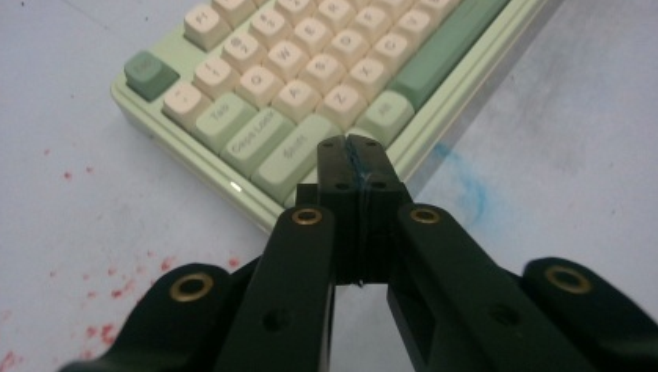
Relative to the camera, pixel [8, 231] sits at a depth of 172 millimeters.
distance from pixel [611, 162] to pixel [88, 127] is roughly 273 millimeters
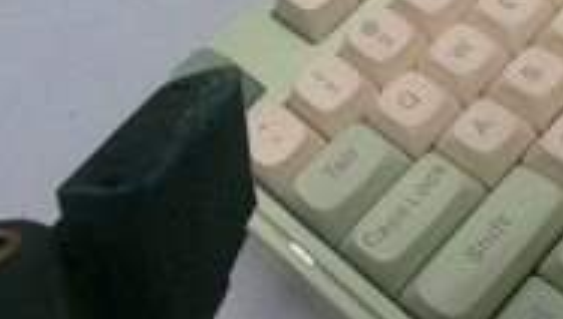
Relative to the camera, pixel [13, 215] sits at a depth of 228 millimeters.
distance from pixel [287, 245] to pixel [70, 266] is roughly 78 millimeters
